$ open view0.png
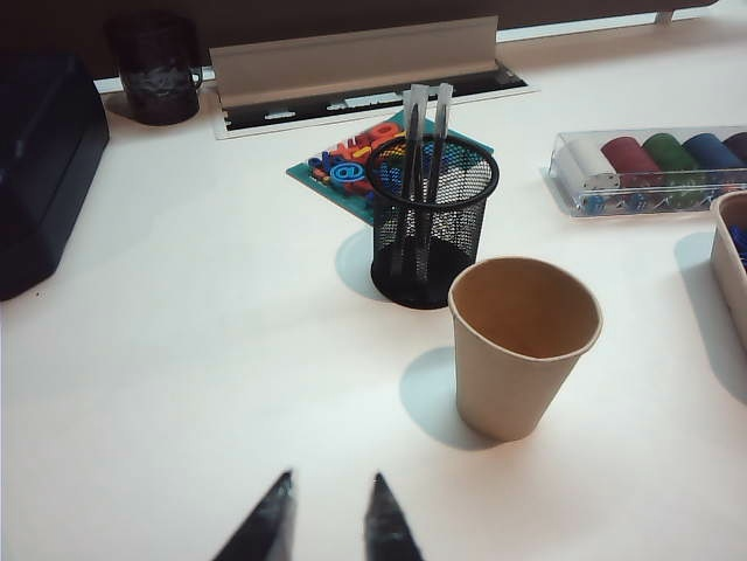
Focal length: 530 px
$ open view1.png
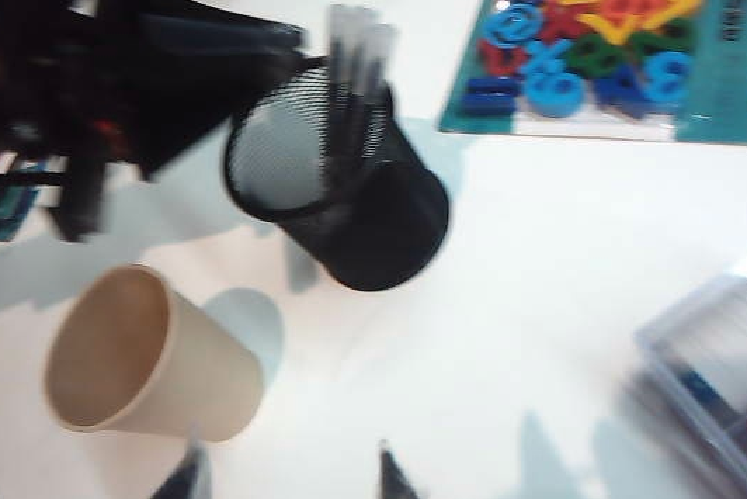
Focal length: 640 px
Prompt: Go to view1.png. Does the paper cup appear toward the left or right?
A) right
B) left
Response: B) left

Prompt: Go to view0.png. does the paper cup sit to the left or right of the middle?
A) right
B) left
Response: A) right

